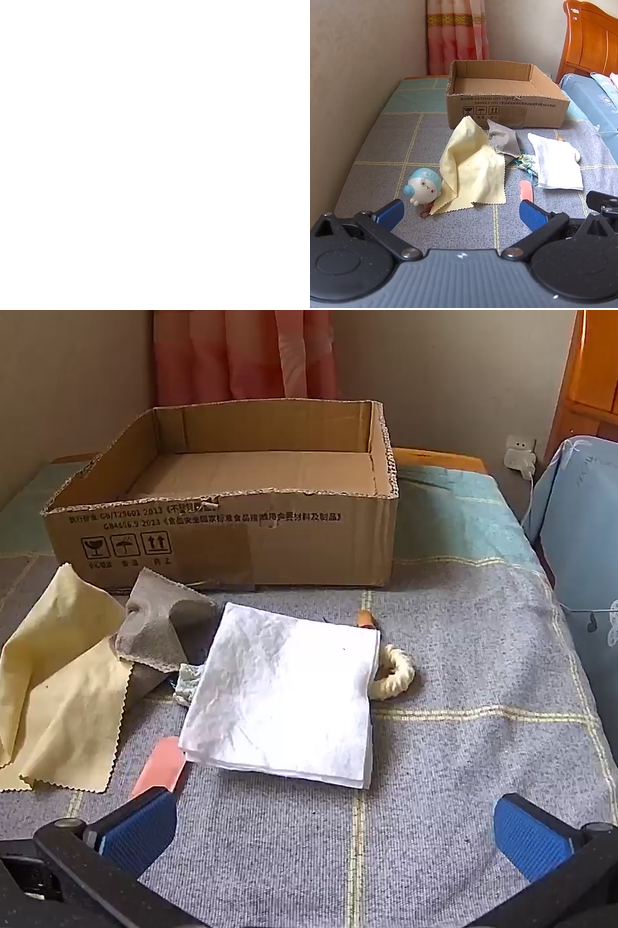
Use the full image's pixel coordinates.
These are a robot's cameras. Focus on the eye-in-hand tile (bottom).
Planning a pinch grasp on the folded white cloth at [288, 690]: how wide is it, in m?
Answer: 0.092 m or so.
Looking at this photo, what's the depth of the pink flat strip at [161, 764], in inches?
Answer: The depth is 9.9 in.
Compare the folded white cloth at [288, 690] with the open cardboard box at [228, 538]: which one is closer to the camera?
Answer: The folded white cloth is the nearer one.
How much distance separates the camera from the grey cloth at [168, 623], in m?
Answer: Estimated at 0.279 m.
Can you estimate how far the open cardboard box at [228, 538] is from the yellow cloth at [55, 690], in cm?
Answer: 15.1 cm
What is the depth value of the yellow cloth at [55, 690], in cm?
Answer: Somewhere near 26.6 cm.
